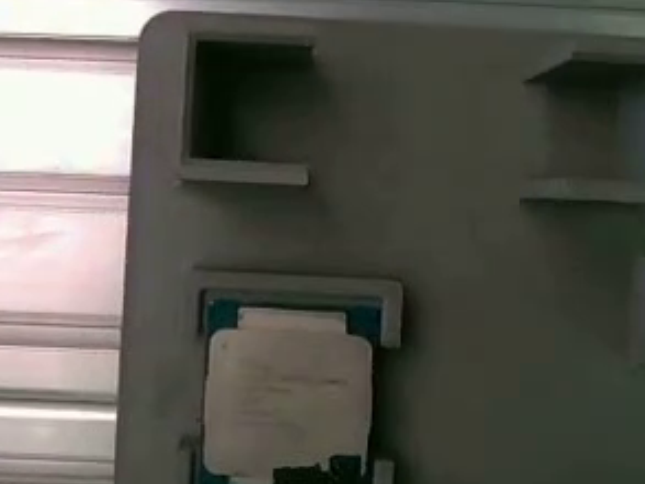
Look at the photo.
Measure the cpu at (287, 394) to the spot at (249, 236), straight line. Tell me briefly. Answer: Approximately 44mm.
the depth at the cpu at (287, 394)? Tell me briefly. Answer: Its depth is about 232mm.
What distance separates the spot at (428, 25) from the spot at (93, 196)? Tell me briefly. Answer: Somewhere around 106mm.
